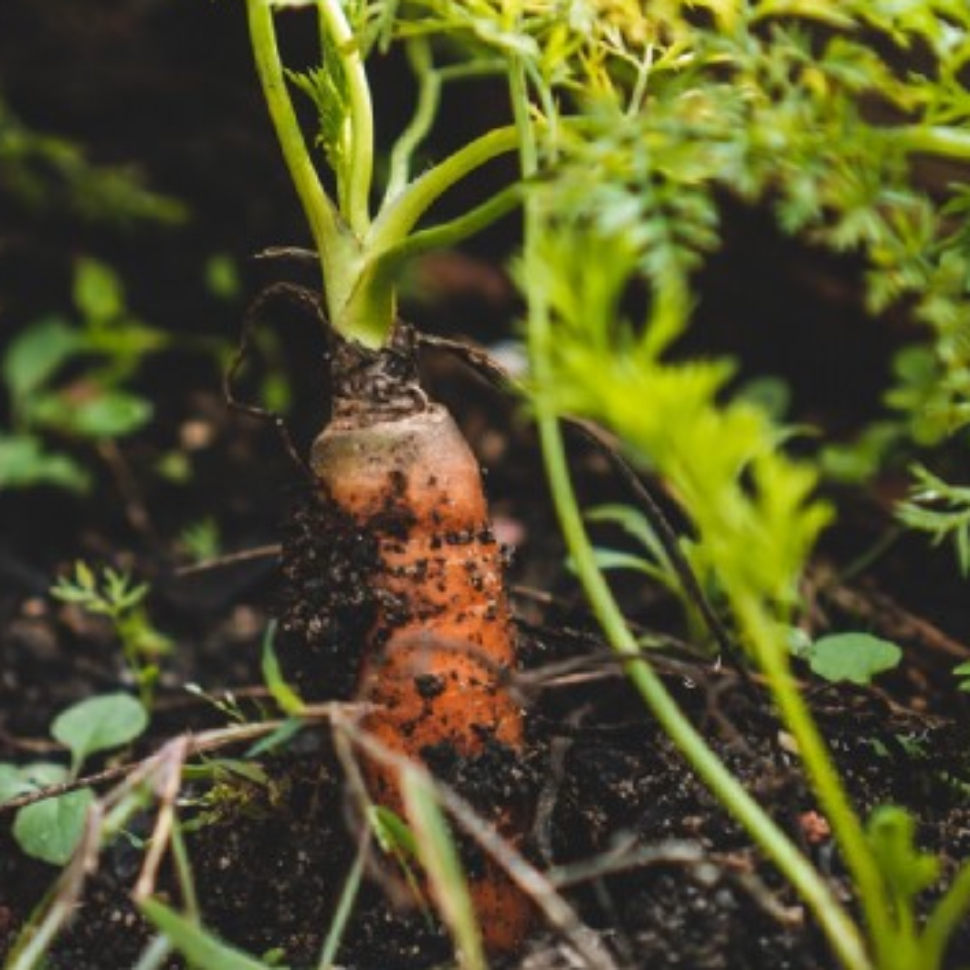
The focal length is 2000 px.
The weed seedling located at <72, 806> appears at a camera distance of 11.9 in.
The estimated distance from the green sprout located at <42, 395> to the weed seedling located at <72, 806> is 5.5 in.
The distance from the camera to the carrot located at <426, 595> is 10.7 in.
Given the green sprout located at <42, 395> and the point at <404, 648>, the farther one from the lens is the green sprout located at <42, 395>.
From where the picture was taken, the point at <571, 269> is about 8.5 in away.
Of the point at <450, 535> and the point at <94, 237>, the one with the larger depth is the point at <94, 237>.
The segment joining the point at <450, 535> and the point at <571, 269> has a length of 2.5 in.
